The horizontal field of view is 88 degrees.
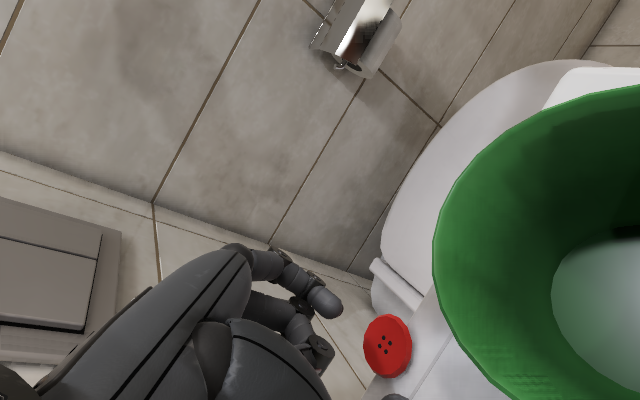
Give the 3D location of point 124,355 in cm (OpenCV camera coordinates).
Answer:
(-3.6, 2.9, 6.1)

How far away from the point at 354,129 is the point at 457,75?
30.2 cm

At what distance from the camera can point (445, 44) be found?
745 mm

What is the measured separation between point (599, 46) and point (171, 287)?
1.300 m

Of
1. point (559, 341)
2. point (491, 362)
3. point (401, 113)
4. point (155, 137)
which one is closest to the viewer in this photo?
point (491, 362)

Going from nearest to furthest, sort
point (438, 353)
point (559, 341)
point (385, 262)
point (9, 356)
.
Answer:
point (559, 341) < point (438, 353) < point (9, 356) < point (385, 262)

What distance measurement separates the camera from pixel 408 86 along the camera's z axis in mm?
743

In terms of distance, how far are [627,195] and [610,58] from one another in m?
1.176

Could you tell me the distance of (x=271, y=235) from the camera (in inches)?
28.62

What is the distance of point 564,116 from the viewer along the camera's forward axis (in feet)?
0.224

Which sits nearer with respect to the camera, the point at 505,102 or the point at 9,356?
the point at 9,356

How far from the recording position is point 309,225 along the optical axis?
76.3cm

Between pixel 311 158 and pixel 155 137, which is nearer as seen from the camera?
pixel 155 137

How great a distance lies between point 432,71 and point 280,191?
44.1 cm

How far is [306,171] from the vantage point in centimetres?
70.6

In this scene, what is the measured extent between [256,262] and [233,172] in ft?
1.749

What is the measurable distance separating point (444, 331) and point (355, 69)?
0.566 metres

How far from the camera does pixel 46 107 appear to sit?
1.557ft

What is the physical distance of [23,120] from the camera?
46.9 cm

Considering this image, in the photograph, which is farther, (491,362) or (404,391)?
(404,391)

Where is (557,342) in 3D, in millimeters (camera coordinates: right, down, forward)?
(66, 40, 92)

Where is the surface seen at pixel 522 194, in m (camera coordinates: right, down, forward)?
(0.053, -0.001, 0.086)

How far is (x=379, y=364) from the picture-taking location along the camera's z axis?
14.1 centimetres
